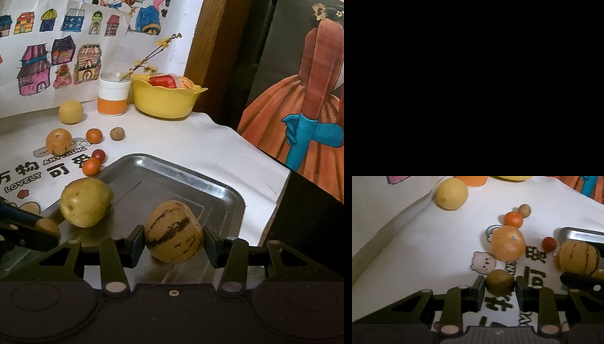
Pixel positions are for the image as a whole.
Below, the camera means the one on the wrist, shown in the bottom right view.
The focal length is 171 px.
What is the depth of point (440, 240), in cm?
23.4
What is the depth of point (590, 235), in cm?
33.0
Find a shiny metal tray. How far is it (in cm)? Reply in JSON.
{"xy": [586, 235], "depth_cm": 32.8}
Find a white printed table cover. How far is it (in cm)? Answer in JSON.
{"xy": [425, 254], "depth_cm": 20.8}
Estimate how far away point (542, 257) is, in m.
0.263
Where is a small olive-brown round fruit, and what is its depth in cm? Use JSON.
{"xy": [500, 282], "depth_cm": 15.1}
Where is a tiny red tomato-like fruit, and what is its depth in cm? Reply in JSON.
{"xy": [549, 244], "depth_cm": 26.7}
